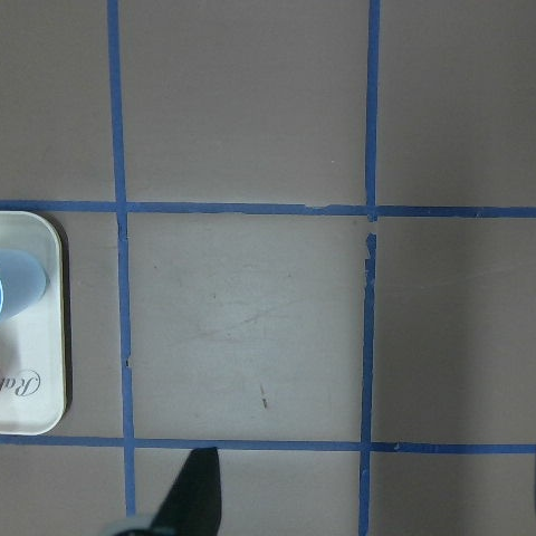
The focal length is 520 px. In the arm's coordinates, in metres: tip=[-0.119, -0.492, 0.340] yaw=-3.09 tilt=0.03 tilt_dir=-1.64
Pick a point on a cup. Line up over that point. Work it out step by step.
Cup: pixel (10, 278)
Where the gripper would land: (349, 298)
Error right in the image ≈ -0.289 m
Error up in the image ≈ 0.034 m
Image right, in the arm's axes = (cos(yaw), sin(yaw)) = (cos(-3.09), sin(-3.09)) = (-0.999, -0.052)
Image up, in the arm's axes = (-sin(yaw), cos(yaw)) = (0.052, -0.999)
Move = error right × image right + error up × image up = -0.289 × (-0.999, -0.052) + 0.034 × (0.052, -0.999) = (0.290, -0.019) m
New position = tip + move = (-0.119, -0.492) + (0.290, -0.019) = (0.171, -0.511) m
Length of the move = √(0.290² + (-0.019)²) = 0.291 m
Already lined up (within 0.02 m)? 0.291 ≥ 0.02, so no
